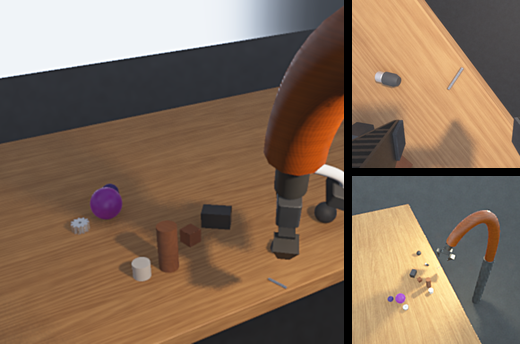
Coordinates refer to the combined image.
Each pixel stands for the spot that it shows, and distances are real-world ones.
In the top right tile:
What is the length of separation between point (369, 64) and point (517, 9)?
28.70 inches

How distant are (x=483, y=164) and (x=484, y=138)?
4.4cm

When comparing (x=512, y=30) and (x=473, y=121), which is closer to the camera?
(x=473, y=121)

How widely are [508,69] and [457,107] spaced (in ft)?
2.295

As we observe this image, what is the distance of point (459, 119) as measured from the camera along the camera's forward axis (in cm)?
23.8

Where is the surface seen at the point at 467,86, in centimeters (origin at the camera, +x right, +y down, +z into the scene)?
(4.0, 0.3, 21.8)

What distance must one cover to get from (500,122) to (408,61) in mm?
145

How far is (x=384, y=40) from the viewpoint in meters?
0.243

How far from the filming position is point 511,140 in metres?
0.219

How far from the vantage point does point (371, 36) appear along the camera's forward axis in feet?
0.815

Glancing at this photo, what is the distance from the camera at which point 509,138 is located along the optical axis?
219mm

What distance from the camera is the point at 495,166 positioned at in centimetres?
24.1

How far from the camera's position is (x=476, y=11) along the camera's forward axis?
2.670ft

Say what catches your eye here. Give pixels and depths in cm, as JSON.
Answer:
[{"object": "plug", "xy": [388, 78], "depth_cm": 23.9}]

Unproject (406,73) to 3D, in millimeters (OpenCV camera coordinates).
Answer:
(-41, -15, 246)

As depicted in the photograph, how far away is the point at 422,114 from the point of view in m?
0.259

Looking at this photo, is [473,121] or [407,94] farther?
[407,94]
